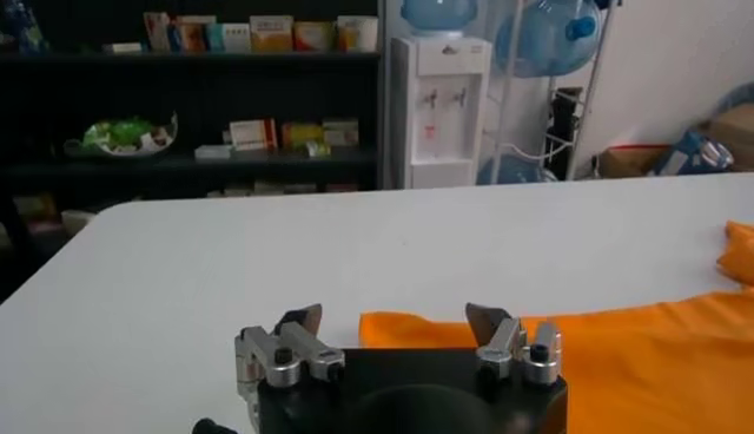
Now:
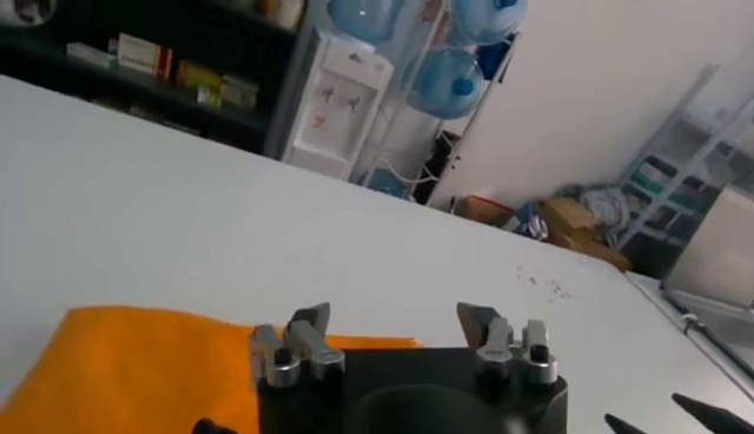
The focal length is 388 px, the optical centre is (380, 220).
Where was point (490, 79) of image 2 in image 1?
[607, 7]
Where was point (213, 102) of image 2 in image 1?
[323, 151]
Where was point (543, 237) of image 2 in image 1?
[728, 163]
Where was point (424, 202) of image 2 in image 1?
[564, 173]
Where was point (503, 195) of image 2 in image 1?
[651, 132]
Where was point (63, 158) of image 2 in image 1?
[271, 269]
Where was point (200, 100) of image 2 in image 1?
[312, 155]
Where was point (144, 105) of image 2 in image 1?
[264, 179]
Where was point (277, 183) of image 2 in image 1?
[483, 213]
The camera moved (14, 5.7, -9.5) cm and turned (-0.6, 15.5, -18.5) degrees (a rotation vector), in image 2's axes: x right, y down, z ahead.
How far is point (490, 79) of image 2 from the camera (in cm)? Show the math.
Match in image 1: (607, 7)
Lens distortion: small
With the camera's turn undone = (607, 7) rotated by (0.6, -15.5, 18.5) degrees = (532, 86)
Disparity in x = 532 - 490 = 42 px
Pixels from centre = 532 - 380 = 152 px
Depth = (focal length * move right - pixels from centre * move ahead) / disparity = (388 * 14 - 152 * (-9.5)) / 42 = (5432 - (-1444)) / 42 = 6876 / 42 = 163.7 cm
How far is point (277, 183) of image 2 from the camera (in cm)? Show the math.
Match in image 1: (483, 213)
Lens distortion: small
With the camera's turn undone = (483, 213) rotated by (0.6, -15.5, 18.5) degrees = (375, 225)
Disparity in x = 375 - 277 = 98 px
Pixels from centre = 375 - 380 = -5 px
Depth = (focal length * move right - pixels from centre * move ahead) / disparity = (388 * 14 - (-5) * (-9.5)) / 98 = (5432 - 47.5) / 98 = 5384.5 / 98 = 54.9 cm
